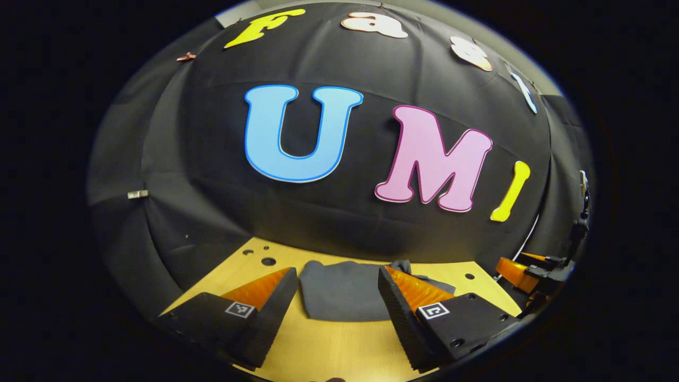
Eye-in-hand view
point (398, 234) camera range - 516 mm
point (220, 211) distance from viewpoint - 553 mm
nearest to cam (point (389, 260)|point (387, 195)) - Point (387, 195)
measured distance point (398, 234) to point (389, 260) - 147 mm
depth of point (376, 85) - 354 mm
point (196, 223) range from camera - 507 mm
